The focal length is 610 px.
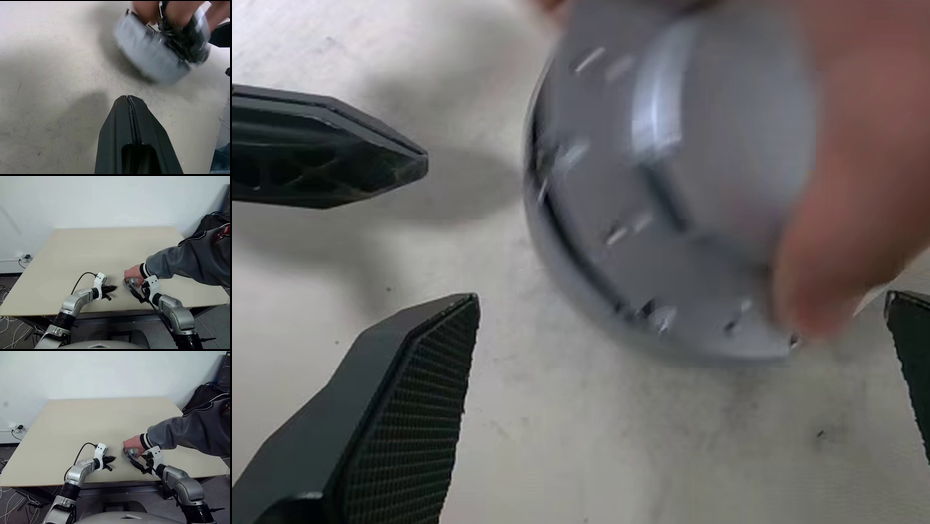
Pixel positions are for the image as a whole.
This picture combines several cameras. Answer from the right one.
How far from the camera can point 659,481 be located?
14.5cm

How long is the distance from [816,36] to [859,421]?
9.3 cm

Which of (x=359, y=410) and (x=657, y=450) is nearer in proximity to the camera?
(x=359, y=410)

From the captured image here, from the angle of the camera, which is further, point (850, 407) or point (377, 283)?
point (377, 283)

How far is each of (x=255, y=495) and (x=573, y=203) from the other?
0.065m

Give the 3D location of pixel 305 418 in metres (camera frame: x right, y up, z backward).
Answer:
(-0.029, -0.016, -0.066)

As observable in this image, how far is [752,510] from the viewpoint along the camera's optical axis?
0.450ft

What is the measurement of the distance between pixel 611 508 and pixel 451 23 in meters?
0.193

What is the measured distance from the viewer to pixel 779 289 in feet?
0.342

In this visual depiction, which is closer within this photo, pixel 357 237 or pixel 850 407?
pixel 850 407

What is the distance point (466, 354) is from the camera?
0.096 metres

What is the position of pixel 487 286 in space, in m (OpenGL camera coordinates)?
(-0.027, -0.007, -0.183)

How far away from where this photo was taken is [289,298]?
7.89 inches

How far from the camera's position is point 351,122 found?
0.166 meters

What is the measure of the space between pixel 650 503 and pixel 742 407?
3.1cm

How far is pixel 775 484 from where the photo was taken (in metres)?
0.138

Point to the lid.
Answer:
(649,184)

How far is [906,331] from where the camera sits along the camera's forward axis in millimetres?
92
